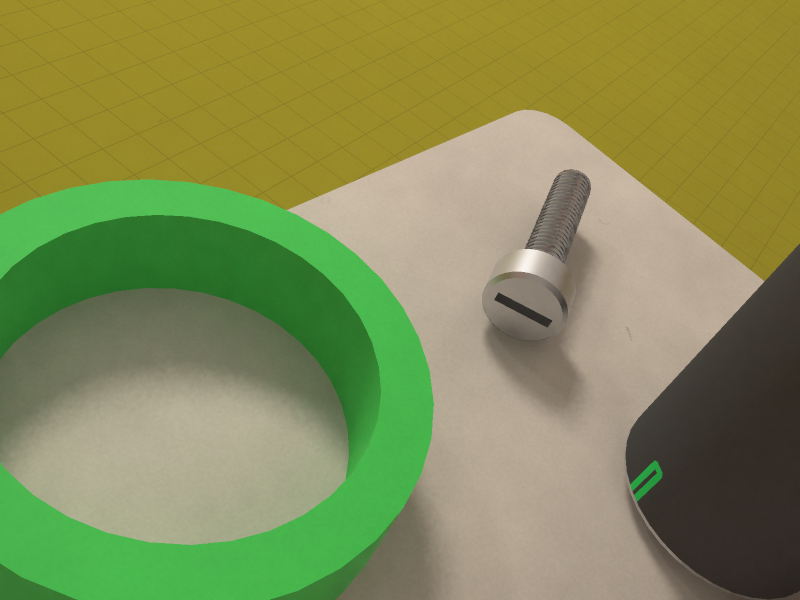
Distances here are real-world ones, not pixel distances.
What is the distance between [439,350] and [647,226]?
10.5 cm

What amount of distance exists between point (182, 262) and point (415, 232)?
73 millimetres

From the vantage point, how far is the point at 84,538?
0.432 feet

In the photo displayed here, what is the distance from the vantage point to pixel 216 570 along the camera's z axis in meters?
0.135

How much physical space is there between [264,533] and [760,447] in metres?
0.096

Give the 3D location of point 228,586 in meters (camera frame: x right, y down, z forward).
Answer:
(-0.027, 0.045, 0.134)

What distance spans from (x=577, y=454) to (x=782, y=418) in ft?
0.188

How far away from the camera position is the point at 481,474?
19.3 cm

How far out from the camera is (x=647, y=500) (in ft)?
0.632

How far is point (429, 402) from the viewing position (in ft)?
0.561

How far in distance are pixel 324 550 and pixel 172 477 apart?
4.3 cm

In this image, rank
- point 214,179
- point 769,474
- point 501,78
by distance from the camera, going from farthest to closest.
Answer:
point 501,78, point 214,179, point 769,474

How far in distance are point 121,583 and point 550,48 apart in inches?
11.05

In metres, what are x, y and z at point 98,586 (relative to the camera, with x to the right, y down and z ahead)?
(-0.046, 0.043, 0.127)

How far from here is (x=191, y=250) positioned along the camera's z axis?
7.55 inches

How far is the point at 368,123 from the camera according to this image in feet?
0.887

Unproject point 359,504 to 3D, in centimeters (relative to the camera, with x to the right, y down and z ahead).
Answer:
(-0.7, 3.7, 15.1)

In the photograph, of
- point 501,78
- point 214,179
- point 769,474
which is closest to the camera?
point 769,474

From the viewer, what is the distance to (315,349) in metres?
0.199

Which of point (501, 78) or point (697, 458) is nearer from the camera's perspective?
point (697, 458)

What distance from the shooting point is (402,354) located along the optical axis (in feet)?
0.582

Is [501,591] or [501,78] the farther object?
[501,78]
